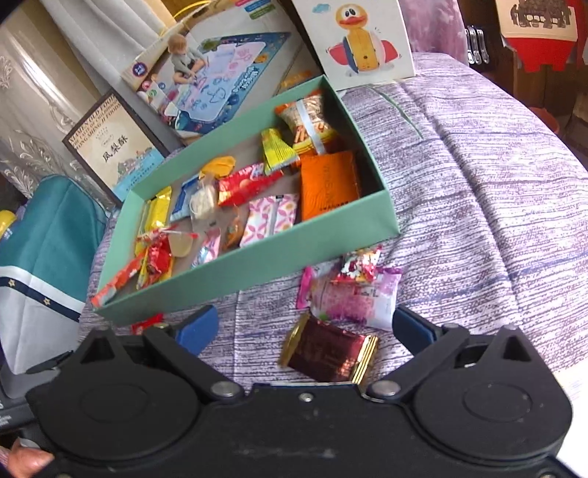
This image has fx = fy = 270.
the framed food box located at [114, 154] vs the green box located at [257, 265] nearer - The green box
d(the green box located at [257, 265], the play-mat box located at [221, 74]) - 14.6 in
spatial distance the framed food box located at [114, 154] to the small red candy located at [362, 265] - 22.3 in
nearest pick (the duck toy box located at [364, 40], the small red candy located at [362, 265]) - The small red candy
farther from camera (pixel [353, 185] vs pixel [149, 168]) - Pixel [149, 168]
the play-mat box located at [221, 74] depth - 15.6 in
